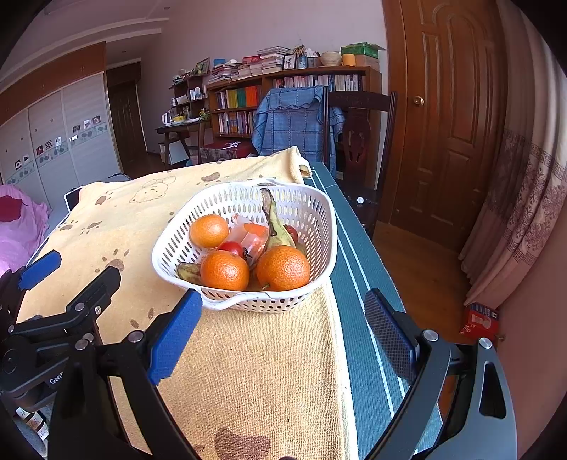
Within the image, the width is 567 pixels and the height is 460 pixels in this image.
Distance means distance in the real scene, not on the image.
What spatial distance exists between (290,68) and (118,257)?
60.08 inches

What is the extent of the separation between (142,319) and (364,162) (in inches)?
47.03

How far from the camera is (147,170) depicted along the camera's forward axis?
3.049 m

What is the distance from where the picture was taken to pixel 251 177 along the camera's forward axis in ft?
1.395

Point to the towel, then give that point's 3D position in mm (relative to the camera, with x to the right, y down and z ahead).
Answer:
(248, 372), at (-27, 118, 155)

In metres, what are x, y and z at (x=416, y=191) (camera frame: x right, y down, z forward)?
(0.909, -0.273, 1.250)

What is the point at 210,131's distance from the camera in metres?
2.036

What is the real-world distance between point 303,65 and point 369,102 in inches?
24.36

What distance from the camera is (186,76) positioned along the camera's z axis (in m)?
2.017

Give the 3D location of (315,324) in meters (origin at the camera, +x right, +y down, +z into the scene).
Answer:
(0.032, 0.087, 0.191)

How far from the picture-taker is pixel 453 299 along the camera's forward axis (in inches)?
34.69

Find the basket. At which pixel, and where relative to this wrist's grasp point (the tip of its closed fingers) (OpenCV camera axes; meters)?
(319,209), offset (0.043, -0.063, 0.119)

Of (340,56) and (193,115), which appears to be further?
(193,115)

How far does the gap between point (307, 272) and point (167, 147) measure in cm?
331.6

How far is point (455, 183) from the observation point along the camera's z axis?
1019mm

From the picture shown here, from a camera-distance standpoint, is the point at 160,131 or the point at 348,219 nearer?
the point at 348,219

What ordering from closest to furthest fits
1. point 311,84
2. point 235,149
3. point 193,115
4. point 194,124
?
point 311,84, point 235,149, point 194,124, point 193,115

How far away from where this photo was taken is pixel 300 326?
19.0cm

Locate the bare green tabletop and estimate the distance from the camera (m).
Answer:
(358,290), 0.225 m

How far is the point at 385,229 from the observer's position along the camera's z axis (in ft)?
4.692
